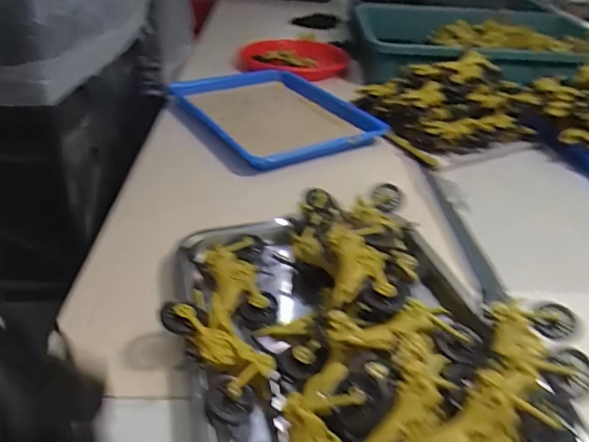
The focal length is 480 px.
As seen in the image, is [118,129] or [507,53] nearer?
[118,129]

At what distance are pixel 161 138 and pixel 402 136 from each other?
381mm

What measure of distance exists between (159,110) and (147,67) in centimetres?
7.4

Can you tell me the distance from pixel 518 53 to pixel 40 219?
2.825 ft

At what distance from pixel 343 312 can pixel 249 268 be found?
111 millimetres

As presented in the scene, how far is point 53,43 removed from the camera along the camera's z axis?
1.336 feet

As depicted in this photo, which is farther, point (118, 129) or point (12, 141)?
point (118, 129)

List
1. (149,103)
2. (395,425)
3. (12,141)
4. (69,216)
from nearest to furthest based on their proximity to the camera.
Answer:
1. (395,425)
2. (12,141)
3. (69,216)
4. (149,103)

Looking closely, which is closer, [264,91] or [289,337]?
[289,337]

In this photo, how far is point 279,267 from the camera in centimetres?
47.7

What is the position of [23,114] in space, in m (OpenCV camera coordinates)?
(-0.244, -0.095, 0.429)

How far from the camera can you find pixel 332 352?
14.39 inches

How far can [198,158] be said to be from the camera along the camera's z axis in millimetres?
730

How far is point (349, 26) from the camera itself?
127.9cm

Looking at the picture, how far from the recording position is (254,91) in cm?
88.8

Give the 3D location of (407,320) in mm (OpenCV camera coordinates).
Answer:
(89, 78, 376)

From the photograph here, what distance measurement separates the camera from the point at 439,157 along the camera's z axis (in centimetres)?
71.6

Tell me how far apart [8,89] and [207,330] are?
0.884ft

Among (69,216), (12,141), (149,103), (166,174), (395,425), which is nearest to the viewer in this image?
(395,425)

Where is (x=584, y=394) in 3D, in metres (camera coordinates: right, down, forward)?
(0.209, 0.125, 0.345)

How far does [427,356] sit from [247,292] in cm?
17.0

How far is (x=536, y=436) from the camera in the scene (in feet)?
1.023

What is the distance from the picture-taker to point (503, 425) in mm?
307
